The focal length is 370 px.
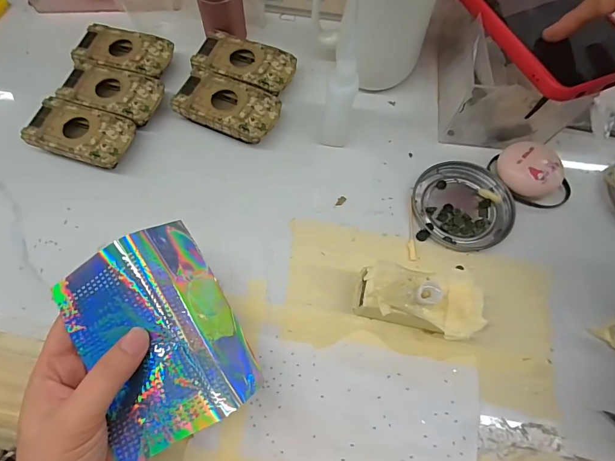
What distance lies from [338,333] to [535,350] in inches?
5.50

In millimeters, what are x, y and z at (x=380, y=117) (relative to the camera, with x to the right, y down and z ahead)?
(68, -108, 362)

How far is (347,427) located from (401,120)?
268mm

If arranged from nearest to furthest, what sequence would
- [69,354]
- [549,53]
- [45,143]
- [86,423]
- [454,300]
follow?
1. [86,423]
2. [69,354]
3. [454,300]
4. [45,143]
5. [549,53]

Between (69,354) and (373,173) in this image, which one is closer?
(69,354)

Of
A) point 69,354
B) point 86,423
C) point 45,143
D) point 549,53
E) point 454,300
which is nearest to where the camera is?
point 86,423

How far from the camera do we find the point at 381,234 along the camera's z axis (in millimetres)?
316

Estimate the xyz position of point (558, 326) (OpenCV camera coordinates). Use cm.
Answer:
(18.1, 7.0, 29.1)

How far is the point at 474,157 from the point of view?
0.34 m

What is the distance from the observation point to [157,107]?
0.34 metres

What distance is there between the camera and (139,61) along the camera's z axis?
0.35 metres

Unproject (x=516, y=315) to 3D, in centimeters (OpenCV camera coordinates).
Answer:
(15.3, 6.3, 29.4)

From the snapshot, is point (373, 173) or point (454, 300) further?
point (373, 173)

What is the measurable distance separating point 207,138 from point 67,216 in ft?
0.47

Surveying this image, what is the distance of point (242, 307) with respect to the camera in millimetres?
284

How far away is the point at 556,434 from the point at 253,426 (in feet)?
0.66

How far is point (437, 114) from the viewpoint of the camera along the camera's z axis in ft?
1.19

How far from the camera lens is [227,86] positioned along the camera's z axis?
0.34 m

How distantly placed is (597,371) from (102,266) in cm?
34.4

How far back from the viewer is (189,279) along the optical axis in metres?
0.23

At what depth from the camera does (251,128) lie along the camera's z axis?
0.33 metres

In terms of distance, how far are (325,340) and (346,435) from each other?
2.50 inches
